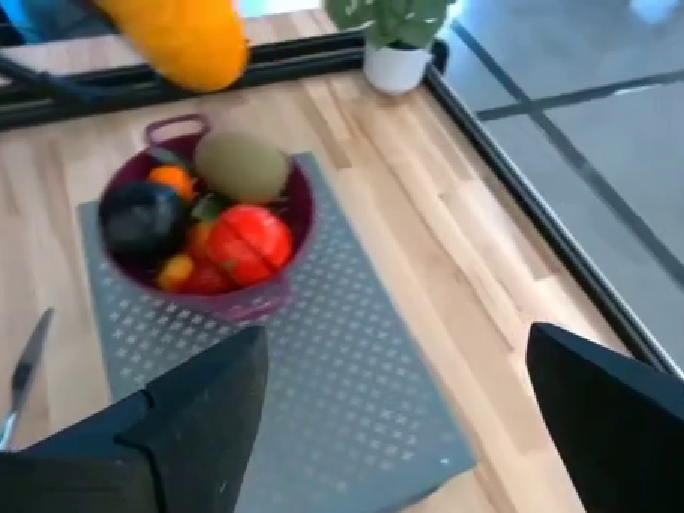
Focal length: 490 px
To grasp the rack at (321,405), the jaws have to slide left.
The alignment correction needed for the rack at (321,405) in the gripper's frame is 0.040 metres to the left and 0.159 metres down.
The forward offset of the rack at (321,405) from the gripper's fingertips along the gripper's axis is 0.195 metres.
